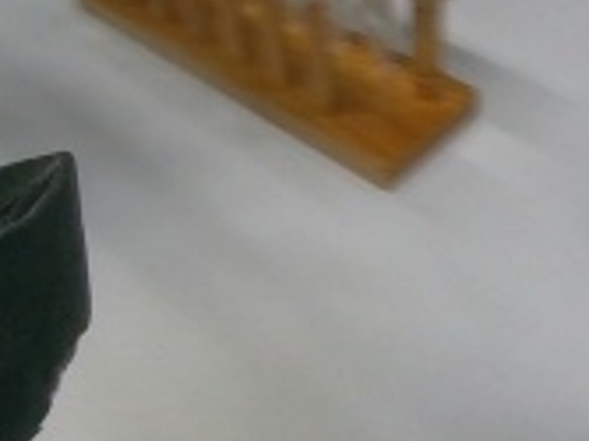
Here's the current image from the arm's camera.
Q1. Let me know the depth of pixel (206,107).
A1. Its depth is about 38.3 cm.

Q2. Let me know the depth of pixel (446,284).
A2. Its depth is about 29.4 cm.

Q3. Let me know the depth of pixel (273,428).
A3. Its depth is about 26.4 cm.

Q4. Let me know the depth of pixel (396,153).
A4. Its depth is about 32.3 cm.

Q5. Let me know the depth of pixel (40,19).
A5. Its depth is about 45.6 cm.

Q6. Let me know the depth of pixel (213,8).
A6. Its depth is about 40.3 cm.

